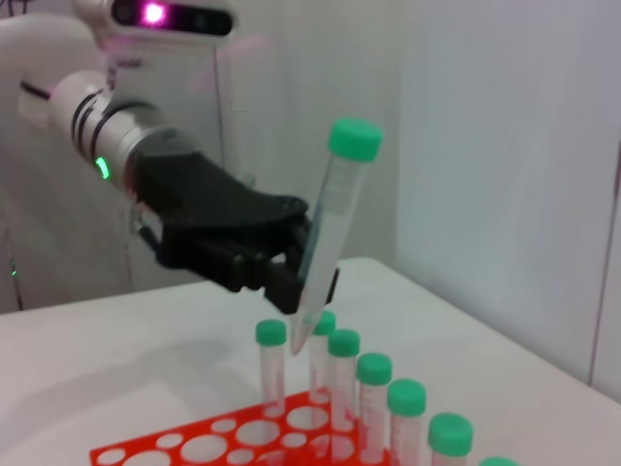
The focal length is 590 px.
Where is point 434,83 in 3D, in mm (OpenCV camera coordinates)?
(111, -143, 560)

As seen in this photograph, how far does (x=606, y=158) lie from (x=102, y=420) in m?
0.37

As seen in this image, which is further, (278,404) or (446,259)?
(446,259)

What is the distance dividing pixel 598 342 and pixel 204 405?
0.915ft

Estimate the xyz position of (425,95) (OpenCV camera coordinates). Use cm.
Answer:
(10.6, -13.6, 57.4)

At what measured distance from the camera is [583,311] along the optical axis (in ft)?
1.41

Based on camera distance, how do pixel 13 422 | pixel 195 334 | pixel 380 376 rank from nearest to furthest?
pixel 380 376 → pixel 13 422 → pixel 195 334

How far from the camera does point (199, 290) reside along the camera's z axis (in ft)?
1.87

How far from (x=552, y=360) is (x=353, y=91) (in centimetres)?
38.4

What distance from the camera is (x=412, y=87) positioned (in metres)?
0.59

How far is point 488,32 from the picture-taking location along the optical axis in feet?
1.59

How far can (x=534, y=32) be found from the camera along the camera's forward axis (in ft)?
1.44

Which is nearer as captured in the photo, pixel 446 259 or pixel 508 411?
pixel 508 411

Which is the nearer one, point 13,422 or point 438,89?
point 13,422

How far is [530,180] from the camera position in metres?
0.46

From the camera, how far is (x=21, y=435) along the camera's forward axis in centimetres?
35.8

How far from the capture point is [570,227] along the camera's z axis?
43.2 centimetres

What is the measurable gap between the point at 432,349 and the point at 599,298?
0.13m

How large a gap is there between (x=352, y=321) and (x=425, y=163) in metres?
0.18

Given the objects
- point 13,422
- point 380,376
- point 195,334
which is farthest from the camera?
point 195,334

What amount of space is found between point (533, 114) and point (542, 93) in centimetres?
1.7

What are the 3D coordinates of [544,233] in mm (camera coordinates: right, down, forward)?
(175, -1, 454)

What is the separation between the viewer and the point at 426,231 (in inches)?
23.48
